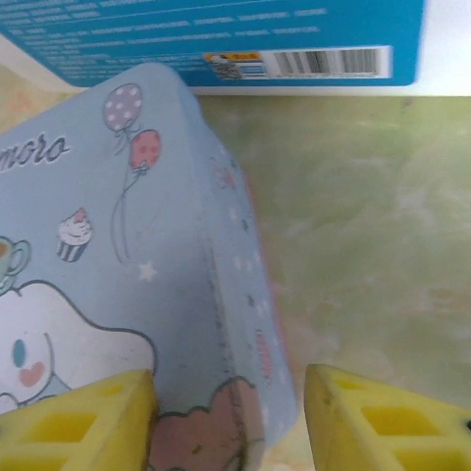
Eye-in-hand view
How far forward is the cartoon tin @ 53,246, measured from the fingertips along where the gripper points, in millimetres?
42 mm
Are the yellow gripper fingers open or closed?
Open
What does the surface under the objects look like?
Mottled green, marble-like
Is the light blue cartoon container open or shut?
Shut
